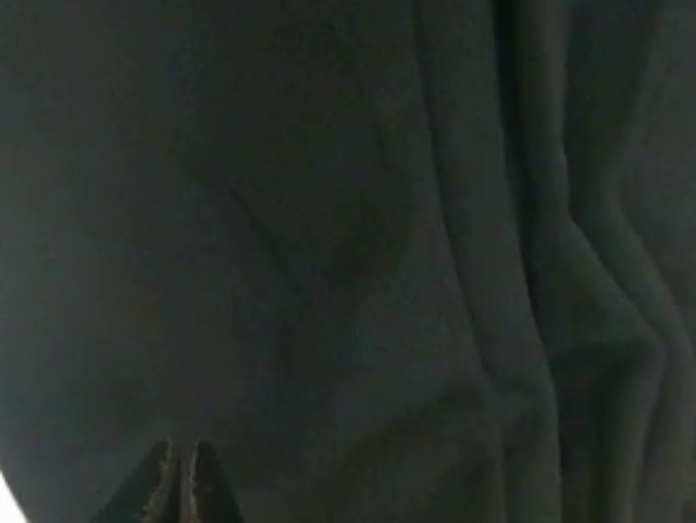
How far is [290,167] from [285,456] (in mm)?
52

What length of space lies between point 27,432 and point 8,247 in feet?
0.110

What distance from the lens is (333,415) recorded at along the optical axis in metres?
0.165

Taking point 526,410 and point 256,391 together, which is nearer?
point 256,391

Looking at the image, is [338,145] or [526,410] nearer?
[338,145]

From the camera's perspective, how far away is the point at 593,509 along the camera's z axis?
0.649 feet

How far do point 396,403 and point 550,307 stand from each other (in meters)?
0.034

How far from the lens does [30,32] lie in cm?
12.8

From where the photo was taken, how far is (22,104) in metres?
0.131

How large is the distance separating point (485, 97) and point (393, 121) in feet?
0.049

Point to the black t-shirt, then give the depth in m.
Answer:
[410,174], 0.155 m

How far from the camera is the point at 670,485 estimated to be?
20.2cm

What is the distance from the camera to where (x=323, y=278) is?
0.157m

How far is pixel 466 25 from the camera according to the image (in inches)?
5.85

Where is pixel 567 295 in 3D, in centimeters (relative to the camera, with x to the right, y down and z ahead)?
(3.9, 0.6, 17.6)

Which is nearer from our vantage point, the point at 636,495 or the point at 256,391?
the point at 256,391

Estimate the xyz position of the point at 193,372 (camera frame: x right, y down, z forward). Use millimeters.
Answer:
(-26, 18, 154)

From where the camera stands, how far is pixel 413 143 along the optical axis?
15.3 cm
